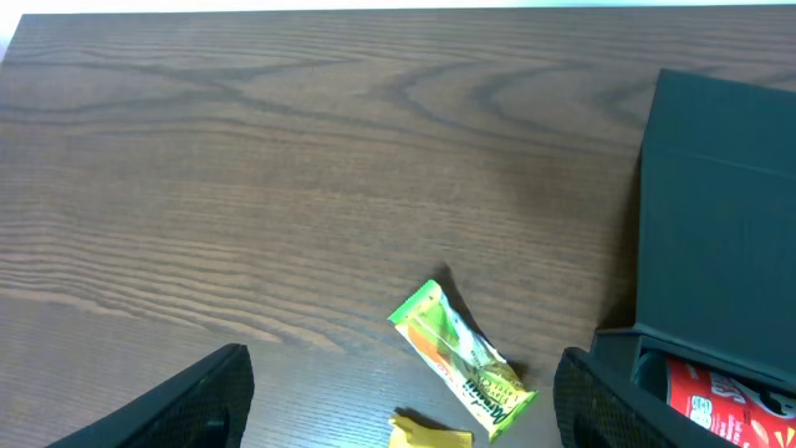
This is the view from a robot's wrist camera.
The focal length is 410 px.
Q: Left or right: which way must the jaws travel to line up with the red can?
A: right
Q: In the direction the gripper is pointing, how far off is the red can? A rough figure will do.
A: 8 centimeters
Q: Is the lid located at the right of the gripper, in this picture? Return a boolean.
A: true
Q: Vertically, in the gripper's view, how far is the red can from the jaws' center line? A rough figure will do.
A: 12 centimeters down
